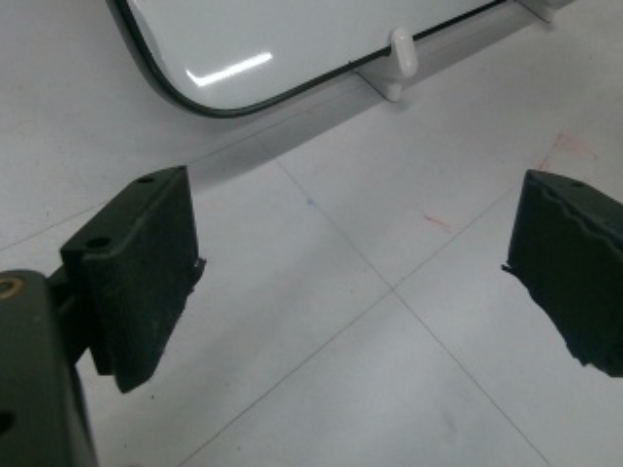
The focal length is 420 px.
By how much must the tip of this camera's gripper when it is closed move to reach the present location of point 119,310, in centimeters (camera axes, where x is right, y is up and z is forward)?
(-4.2, -1.8, -3.3)

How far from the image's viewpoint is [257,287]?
157mm

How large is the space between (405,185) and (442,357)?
0.08 metres

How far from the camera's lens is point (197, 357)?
141mm

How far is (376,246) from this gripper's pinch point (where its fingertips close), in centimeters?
7.1

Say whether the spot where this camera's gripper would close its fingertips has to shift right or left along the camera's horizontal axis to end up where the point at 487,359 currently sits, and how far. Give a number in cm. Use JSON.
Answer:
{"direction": "right", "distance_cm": 5.8}

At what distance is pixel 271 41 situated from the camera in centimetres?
16.2

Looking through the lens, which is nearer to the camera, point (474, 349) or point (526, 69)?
point (474, 349)

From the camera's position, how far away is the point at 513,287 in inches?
6.99

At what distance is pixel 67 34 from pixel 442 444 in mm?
239

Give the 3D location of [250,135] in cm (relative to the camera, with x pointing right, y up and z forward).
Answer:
(-2.8, 4.5, 19.3)

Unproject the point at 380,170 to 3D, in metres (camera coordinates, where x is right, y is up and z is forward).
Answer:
(0.032, 0.030, 0.197)

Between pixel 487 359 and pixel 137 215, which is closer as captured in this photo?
pixel 137 215

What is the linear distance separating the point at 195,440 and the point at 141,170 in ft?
0.34

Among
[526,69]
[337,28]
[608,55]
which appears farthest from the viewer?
[608,55]

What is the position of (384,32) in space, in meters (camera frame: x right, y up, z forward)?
(0.034, 0.094, 0.195)

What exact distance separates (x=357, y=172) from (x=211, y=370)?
0.347ft

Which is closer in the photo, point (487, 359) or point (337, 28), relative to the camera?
point (487, 359)

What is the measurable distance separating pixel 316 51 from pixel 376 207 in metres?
0.07

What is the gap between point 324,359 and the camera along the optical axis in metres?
0.15

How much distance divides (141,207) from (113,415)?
0.255ft

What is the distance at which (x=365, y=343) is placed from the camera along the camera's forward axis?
15.3cm

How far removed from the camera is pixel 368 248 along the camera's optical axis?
174 millimetres

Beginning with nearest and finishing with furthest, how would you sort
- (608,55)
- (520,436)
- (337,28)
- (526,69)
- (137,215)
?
(137,215)
(520,436)
(337,28)
(526,69)
(608,55)

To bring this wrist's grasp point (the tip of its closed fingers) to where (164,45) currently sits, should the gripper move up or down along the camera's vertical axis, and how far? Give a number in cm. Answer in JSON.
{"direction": "up", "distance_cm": 5.7}

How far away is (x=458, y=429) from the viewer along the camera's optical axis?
5.64 inches

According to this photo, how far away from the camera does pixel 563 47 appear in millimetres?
287
